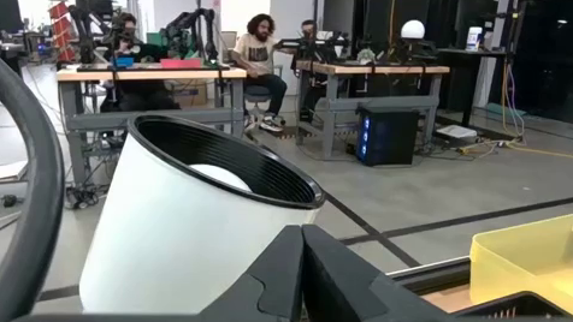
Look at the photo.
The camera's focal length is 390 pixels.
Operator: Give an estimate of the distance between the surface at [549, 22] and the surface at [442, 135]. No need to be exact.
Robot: 2.4 meters
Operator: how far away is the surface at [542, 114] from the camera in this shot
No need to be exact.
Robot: 5.2 meters
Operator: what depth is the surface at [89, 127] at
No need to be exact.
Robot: 2.7 meters
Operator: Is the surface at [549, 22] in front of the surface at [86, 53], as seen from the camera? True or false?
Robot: false
